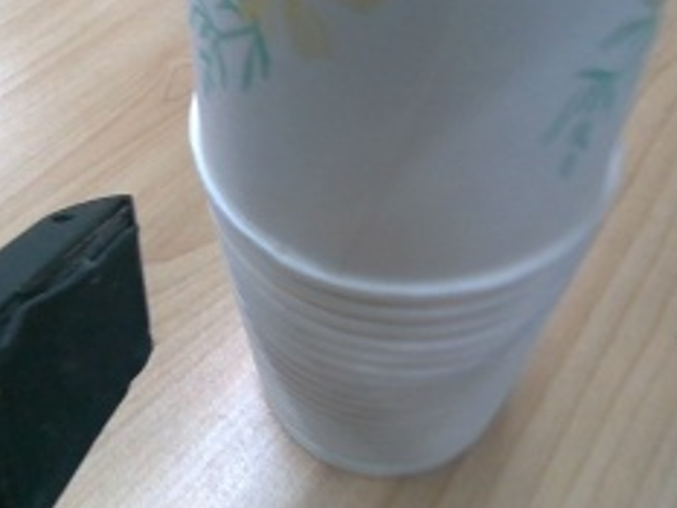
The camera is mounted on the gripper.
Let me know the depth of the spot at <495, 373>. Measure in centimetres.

About 12.4 centimetres.

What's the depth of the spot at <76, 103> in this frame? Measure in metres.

About 0.247 metres.

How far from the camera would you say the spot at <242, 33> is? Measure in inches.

About 2.7 inches.

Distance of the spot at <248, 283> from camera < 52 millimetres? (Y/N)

N.

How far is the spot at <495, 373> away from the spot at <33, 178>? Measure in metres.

About 0.178 metres.

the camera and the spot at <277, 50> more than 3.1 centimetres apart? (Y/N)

Y.

